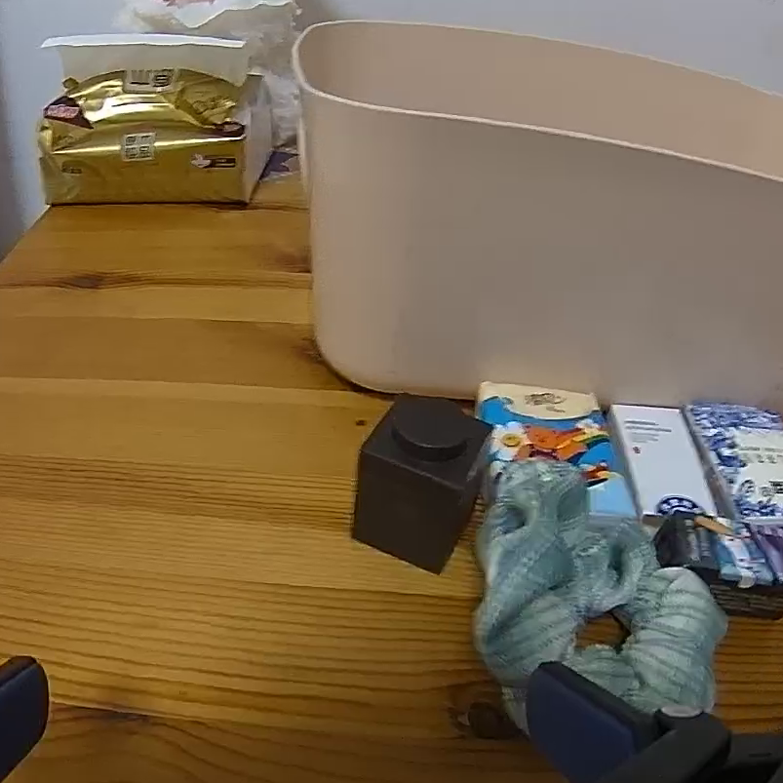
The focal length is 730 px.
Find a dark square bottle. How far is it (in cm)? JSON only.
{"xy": [421, 485], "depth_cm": 20.5}
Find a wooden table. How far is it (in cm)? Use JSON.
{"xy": [143, 489], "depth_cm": 25.4}
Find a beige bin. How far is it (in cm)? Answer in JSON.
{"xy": [582, 226], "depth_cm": 20.9}
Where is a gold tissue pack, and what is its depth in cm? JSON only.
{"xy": [148, 138], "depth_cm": 39.9}
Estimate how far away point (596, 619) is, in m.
0.215
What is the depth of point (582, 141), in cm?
18.7
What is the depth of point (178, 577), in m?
0.227
